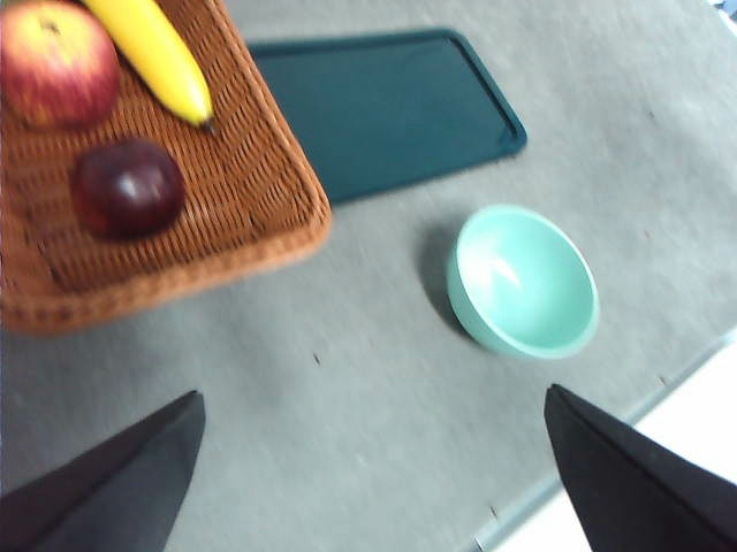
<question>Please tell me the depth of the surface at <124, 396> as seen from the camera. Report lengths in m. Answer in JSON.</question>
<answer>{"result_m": 0.308}</answer>
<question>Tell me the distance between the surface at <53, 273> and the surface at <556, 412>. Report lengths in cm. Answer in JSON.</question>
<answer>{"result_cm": 30.6}</answer>
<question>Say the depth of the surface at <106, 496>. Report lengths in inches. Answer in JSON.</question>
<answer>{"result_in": 3.4}</answer>
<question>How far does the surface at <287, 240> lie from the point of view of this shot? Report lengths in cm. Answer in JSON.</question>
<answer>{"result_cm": 32.0}</answer>
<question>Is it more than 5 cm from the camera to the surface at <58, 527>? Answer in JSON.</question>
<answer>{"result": true}</answer>
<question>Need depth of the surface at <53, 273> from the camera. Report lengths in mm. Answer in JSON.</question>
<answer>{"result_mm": 312}</answer>
